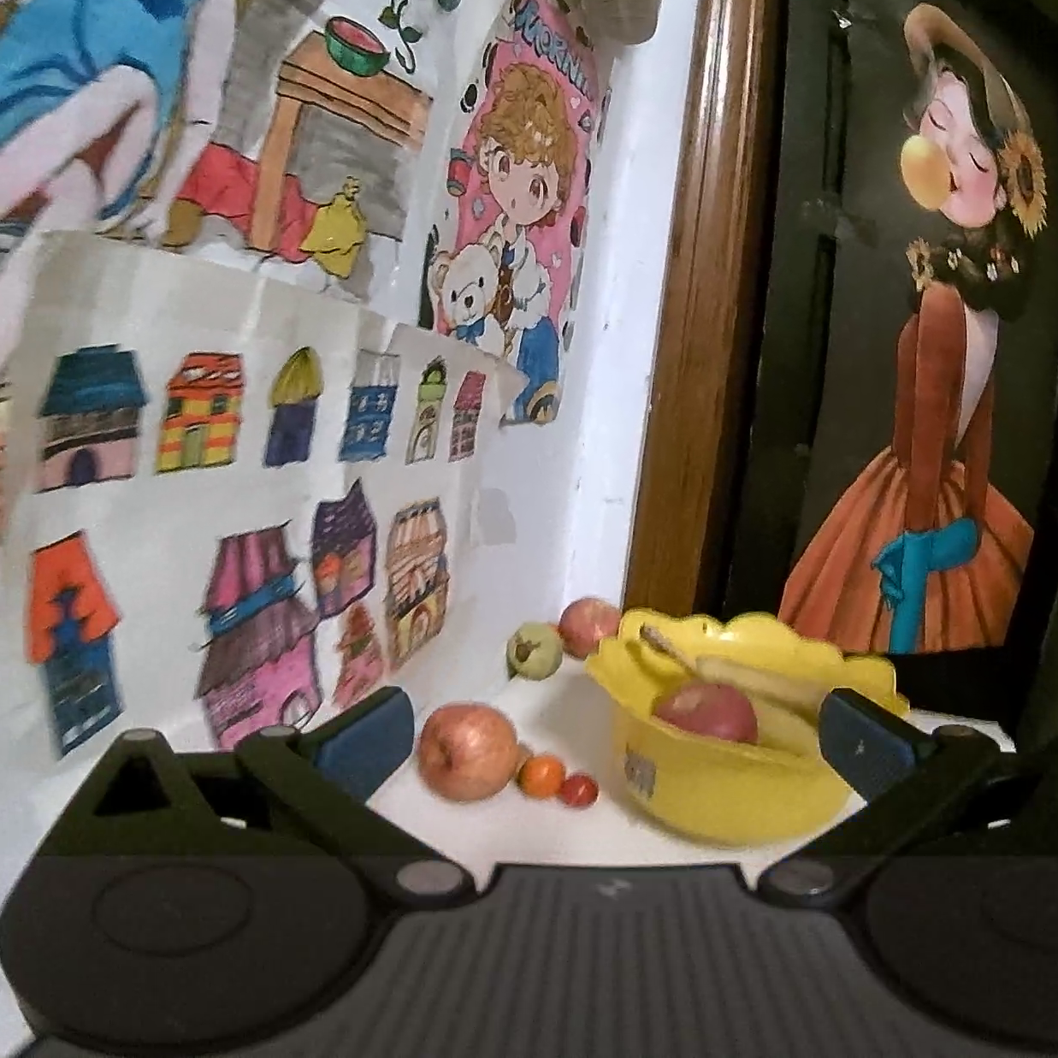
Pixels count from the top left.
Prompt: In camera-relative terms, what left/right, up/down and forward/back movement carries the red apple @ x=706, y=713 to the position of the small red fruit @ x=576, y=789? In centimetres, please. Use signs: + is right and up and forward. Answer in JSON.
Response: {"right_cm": -7.7, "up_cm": -6.4, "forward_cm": 4.2}

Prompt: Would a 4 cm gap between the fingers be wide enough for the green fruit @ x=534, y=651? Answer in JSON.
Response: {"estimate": false}

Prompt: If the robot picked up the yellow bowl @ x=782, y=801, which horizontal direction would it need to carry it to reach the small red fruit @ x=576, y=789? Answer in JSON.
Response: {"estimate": "left"}

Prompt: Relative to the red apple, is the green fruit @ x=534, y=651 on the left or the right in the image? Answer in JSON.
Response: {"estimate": "left"}

